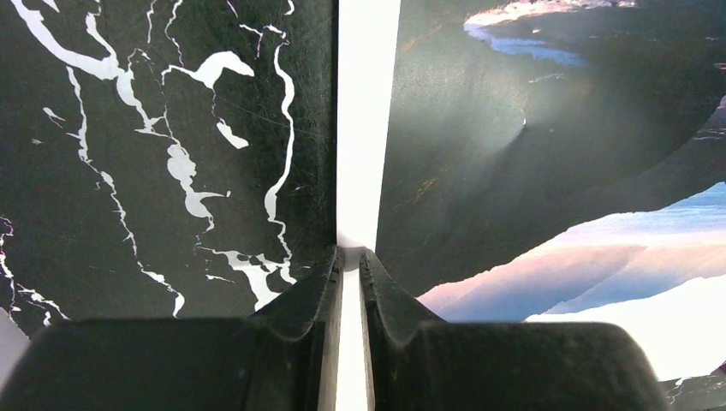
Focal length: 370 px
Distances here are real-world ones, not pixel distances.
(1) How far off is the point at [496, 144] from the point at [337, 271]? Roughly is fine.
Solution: That's roughly 7 cm.
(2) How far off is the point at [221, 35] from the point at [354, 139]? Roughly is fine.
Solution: That's roughly 5 cm.
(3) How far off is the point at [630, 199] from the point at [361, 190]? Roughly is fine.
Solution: That's roughly 12 cm.
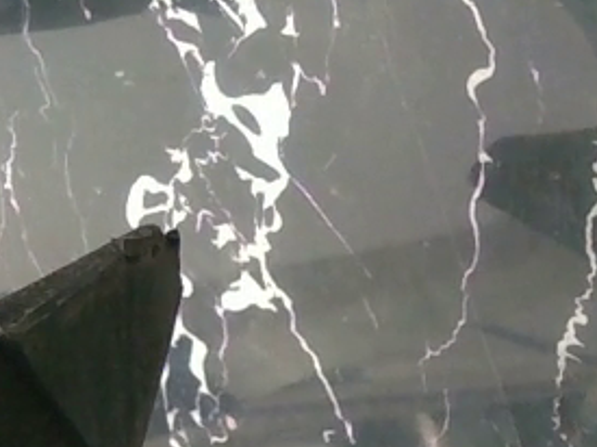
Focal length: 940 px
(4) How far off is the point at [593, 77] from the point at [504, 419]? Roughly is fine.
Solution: That's roughly 9 cm.
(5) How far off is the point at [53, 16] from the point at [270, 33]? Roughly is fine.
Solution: That's roughly 7 cm.
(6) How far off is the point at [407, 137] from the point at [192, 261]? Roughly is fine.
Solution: That's roughly 8 cm.
